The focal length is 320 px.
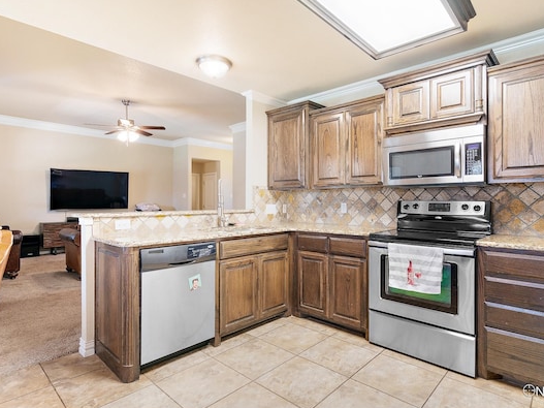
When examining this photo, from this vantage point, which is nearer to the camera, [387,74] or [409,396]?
[409,396]

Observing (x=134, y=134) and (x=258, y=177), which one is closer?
(x=258, y=177)

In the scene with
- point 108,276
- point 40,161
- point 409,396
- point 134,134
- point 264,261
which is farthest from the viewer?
point 40,161

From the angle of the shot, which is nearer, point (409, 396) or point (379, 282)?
point (409, 396)

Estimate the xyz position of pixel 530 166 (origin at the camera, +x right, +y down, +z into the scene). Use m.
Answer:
(1.79, -0.26, 2.21)

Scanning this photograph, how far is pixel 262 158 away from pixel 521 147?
2.50 m

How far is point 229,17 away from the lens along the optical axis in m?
2.27

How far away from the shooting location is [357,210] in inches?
137

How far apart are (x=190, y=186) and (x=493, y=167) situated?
7266 millimetres

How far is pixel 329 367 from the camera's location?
2.31 m

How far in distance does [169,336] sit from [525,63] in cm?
316

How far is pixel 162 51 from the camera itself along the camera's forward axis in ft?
9.15

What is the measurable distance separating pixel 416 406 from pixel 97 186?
755 cm

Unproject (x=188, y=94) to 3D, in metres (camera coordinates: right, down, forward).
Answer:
(-1.25, -1.63, 4.82)

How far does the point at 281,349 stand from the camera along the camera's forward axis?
257 centimetres

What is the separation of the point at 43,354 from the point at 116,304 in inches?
33.9

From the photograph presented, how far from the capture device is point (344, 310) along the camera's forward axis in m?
2.88

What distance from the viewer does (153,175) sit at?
8.51m

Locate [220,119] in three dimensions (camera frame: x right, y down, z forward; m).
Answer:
(-1.01, -1.67, 6.34)

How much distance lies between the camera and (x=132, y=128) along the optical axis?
5.35 m

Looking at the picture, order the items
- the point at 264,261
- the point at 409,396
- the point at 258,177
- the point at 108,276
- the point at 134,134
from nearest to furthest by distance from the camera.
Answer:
the point at 409,396 < the point at 108,276 < the point at 264,261 < the point at 258,177 < the point at 134,134

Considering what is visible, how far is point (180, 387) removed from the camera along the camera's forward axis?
81.4 inches

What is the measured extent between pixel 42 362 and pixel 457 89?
3.72m
